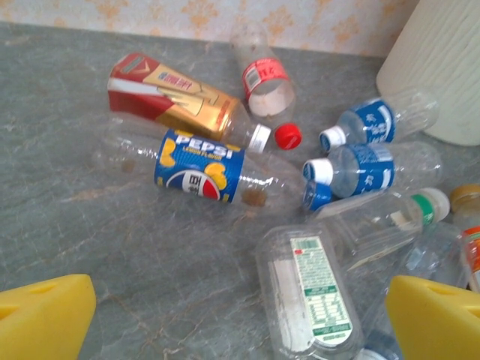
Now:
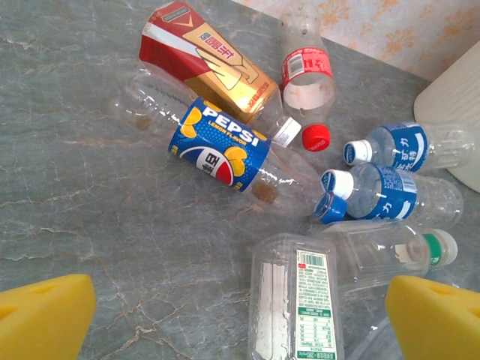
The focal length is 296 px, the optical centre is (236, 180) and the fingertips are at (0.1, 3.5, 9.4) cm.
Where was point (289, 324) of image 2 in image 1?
[299, 307]
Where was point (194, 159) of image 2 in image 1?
[180, 184]
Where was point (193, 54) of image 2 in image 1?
[156, 93]
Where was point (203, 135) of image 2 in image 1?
[181, 161]
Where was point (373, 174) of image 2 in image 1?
[347, 154]
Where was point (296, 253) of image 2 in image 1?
[290, 242]
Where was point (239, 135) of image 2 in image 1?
[213, 152]
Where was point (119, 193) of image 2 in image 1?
[120, 233]
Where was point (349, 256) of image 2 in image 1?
[344, 233]
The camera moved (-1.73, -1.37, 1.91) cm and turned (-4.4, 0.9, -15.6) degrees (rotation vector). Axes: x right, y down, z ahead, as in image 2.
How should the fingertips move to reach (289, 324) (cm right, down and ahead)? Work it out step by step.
Same point in image 1: (299, 307)
Lens distortion: small
Without the rotation = (299, 307) rotated by (4.4, -0.9, 15.6) degrees = (260, 292)
Shift in y = 292 - 324 = -32 px
Pixels from centre = 292 - 180 = 112 px
Depth = (focal length · move down - pixels from centre · move ahead) / shift = (296 · (-1.37) - 112 · 1.91) / (-32) = (-405.52 - 213.92) / (-32) = -619.44 / (-32) = 19.4 cm
Right of the camera = (x - centre x) · depth / focal length = (289 - 236) · 19.4 / 296 = 3.5 cm
Down from the camera = (y - centre y) · depth / focal length = (324 - 180) · 19.4 / 296 = 9.4 cm
From the fingertips = (right, down, depth) - fingertips = (3.5, 9.4, 19.4) - (0.1, 3.5, 9.4) = (3.4, 5.9, 10.0) cm
Between the fingers? no
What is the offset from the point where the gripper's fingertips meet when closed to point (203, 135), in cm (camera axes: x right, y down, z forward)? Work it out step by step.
Same point in image 1: (181, 161)
Lens distortion: small
Without the rotation = (181, 161) rotated by (4.4, -0.9, 15.6) degrees = (186, 123)
Shift in x = 186 - 203 = -17 px
Pixels from centre = 186 - 236 = -50 px
Depth = (focal length · move right - pixels from centre · move ahead) / shift = (296 · (-1.73) - (-50) · 1.91) / (-17) = (-512.08 - (-95.5)) / (-17) = -416.58 / (-17) = 24.5 cm
Right of the camera = (x - centre x) · depth / focal length = (203 - 236) · 24.5 / 296 = -2.7 cm
Down from the camera = (y - centre y) · depth / focal length = (135 - 180) · 24.5 / 296 = -3.7 cm
From the fingertips = (right, down, depth) - fingertips = (-2.7, -3.7, 24.5) - (0.1, 3.5, 9.4) = (-2.8, -7.2, 15.1) cm
Between the fingers? no
